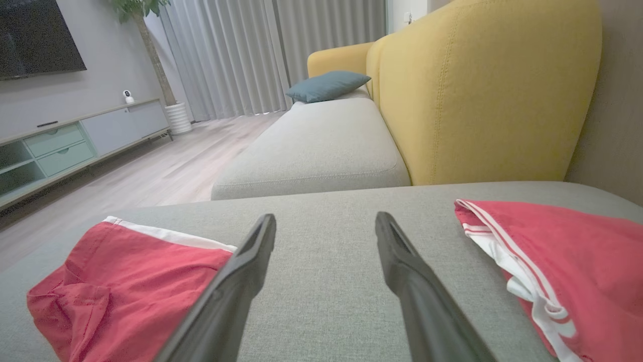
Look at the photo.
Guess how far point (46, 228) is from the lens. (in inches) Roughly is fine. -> 55 in
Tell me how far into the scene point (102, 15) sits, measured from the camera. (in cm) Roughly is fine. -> 243 cm
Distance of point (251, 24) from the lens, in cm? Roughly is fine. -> 324 cm
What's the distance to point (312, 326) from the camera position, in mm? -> 228 mm
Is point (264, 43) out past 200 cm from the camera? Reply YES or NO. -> YES
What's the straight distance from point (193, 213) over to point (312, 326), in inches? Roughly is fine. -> 14 in
